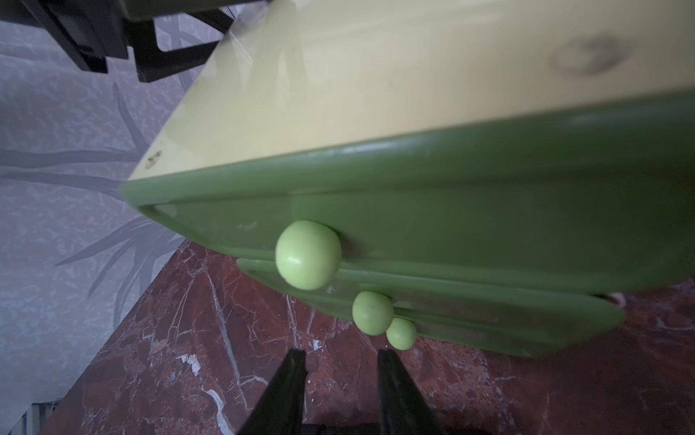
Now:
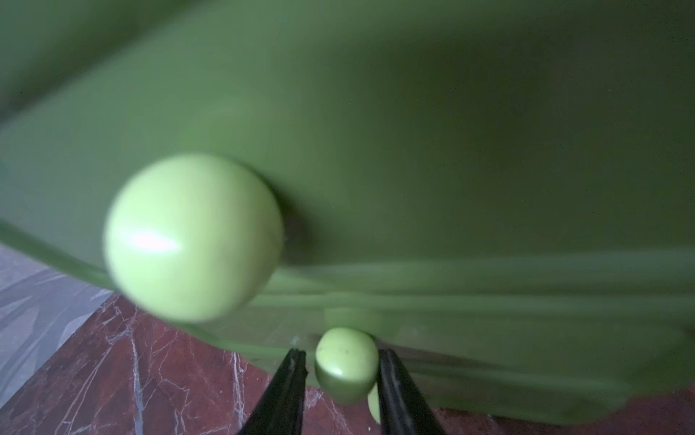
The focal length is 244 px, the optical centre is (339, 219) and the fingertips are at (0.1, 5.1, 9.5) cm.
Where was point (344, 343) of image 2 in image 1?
[371, 301]
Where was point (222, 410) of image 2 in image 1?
[281, 327]
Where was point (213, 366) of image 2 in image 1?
[271, 297]
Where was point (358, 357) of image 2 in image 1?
[380, 310]
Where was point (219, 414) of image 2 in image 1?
[279, 329]
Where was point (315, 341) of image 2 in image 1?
[354, 297]
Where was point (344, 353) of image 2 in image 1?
[371, 307]
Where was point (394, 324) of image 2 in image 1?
[402, 287]
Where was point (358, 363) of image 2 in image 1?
[380, 313]
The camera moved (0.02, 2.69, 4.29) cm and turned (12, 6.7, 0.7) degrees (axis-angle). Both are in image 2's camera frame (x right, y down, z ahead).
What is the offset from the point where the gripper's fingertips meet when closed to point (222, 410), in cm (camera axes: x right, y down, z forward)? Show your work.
Same point in image 1: (281, 327)
Lens distortion: small
Without the rotation = (281, 327) rotated by (-12, -6.7, -0.7) degrees = (242, 403)
Disparity in x = 242 - 222 = 20 px
Pixels from centre = 242 - 339 = -97 px
Depth = (focal length * move right - pixels from centre * move ahead) / disparity = (244 * 0.02 - (-97) * 4.29) / 20 = (4.88 - (-416.13)) / 20 = 421.01 / 20 = 21.1 cm
Right of the camera ≈ -10.1 cm
Down from the camera ≈ 15.5 cm
Offset = (right, down, depth) - fingertips = (-10.1, 15.5, 21.1) - (0.1, 5.1, 9.5) = (-10.2, 10.4, 11.6) cm
Between the fingers? no
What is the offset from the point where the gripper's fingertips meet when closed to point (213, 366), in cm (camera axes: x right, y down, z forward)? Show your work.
Same point in image 1: (271, 297)
Lens distortion: small
Without the rotation = (271, 297) rotated by (-12, -6.7, -0.7) degrees = (232, 365)
Disparity in x = 232 - 213 = 19 px
Pixels from centre = 232 - 339 = -107 px
Depth = (focal length * move right - pixels from centre * move ahead) / disparity = (244 * 0.02 - (-107) * 4.29) / 19 = (4.88 - (-459.03)) / 19 = 463.91 / 19 = 24.4 cm
Right of the camera ≈ -12.6 cm
Down from the camera ≈ 13.7 cm
Offset = (right, down, depth) - fingertips = (-12.6, 13.7, 24.4) - (0.1, 5.1, 9.5) = (-12.7, 8.6, 14.9) cm
Between the fingers? no
